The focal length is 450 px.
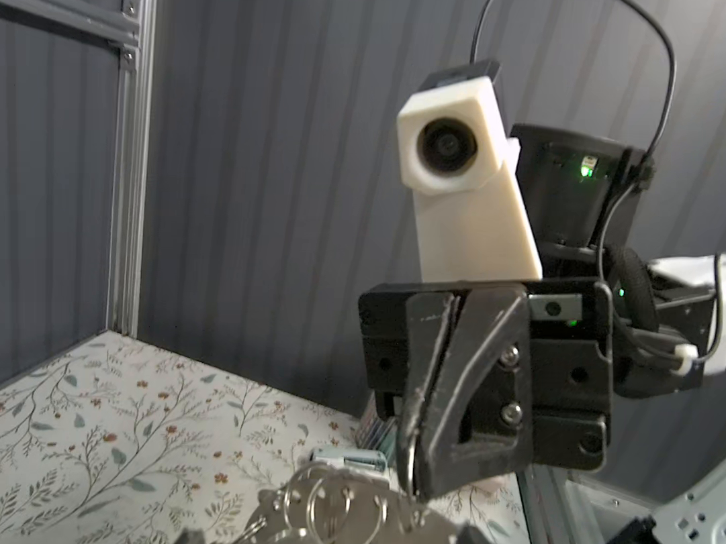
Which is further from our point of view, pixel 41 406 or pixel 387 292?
pixel 41 406

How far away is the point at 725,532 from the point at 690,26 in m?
0.507

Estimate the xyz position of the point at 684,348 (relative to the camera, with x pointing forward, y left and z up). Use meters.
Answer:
(0.260, -0.173, -0.040)

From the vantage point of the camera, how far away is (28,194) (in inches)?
22.33

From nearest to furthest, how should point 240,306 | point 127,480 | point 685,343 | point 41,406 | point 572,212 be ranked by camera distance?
point 572,212 < point 685,343 < point 127,480 < point 41,406 < point 240,306

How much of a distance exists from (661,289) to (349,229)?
45.6cm

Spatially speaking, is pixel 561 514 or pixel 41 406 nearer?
pixel 41 406

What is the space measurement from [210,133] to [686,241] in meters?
0.680

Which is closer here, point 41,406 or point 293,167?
point 41,406

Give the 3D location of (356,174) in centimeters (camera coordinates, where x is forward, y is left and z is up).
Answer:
(67.6, 1.3, 13.2)

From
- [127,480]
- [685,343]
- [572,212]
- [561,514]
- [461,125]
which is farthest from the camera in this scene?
[561,514]

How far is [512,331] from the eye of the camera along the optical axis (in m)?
0.174

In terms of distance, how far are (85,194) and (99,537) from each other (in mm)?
468

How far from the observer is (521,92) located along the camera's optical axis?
61.6cm

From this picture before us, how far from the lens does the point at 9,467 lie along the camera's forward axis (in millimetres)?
454

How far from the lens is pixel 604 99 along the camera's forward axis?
1.975ft

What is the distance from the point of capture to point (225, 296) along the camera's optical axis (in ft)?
2.510

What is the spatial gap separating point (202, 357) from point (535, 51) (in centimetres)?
68.1

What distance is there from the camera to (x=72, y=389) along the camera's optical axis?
593mm

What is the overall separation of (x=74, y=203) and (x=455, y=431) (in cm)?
69.6

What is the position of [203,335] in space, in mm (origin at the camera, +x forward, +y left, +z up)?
(791, 290, -109)

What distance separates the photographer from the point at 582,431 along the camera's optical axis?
7.09 inches

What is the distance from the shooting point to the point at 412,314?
18.7 cm
